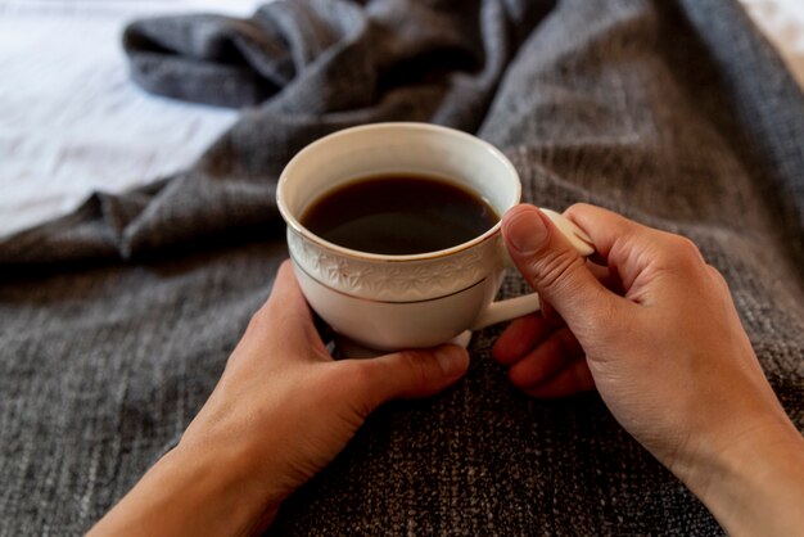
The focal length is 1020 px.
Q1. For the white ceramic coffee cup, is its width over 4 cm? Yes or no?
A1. Yes.

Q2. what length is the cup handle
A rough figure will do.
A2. 5 cm.

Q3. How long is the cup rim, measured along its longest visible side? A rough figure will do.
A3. 9 cm.

